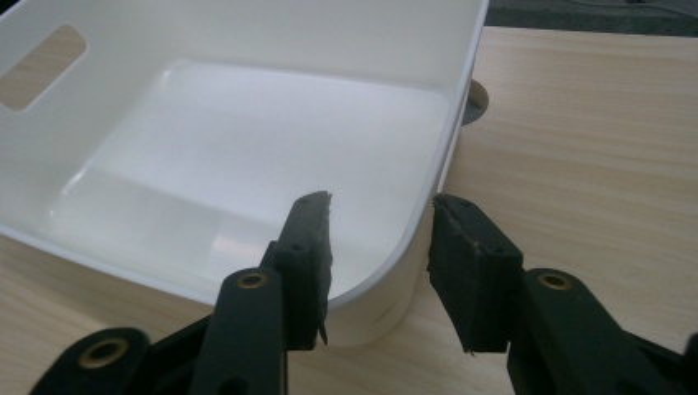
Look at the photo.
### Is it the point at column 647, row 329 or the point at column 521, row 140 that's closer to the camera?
point at column 647, row 329

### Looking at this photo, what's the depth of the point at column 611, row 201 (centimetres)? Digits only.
19.4

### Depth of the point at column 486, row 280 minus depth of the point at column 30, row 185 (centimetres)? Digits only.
-17.7

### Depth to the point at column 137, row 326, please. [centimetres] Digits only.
20.3

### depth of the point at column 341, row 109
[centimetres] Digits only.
26.3

